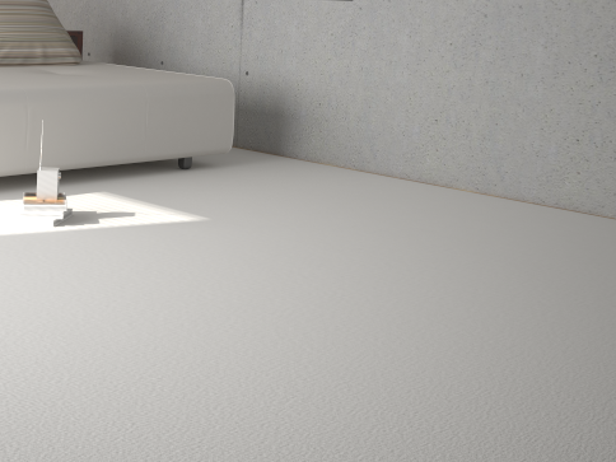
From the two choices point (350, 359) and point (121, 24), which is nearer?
point (350, 359)

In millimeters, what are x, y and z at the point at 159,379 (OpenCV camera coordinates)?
(-403, 398, 3125)

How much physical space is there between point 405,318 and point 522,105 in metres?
2.52

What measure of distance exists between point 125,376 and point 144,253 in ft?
4.56

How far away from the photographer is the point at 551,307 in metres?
4.08

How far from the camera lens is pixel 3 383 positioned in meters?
3.02

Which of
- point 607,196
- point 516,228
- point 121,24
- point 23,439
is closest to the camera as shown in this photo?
point 23,439

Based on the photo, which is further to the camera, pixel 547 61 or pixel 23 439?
pixel 547 61

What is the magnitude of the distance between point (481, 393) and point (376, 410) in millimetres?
341

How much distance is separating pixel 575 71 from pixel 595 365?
2.65m

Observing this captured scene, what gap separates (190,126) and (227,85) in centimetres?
37

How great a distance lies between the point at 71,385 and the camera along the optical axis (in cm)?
305

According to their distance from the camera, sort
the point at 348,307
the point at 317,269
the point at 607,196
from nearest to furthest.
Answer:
the point at 348,307
the point at 317,269
the point at 607,196

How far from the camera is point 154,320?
3648 millimetres

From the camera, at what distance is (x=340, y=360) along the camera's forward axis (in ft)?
11.1

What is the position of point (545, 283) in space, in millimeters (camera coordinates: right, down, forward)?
(898, 190, 4401)

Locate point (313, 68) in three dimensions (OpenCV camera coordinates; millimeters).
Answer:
(38, -1008, 6950)

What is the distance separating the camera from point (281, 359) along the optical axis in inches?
132

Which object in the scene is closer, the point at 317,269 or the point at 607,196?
the point at 317,269

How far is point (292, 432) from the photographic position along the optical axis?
2.84 metres

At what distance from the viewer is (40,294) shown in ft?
12.6

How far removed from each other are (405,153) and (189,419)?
3.91 m

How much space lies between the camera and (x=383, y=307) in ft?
13.0
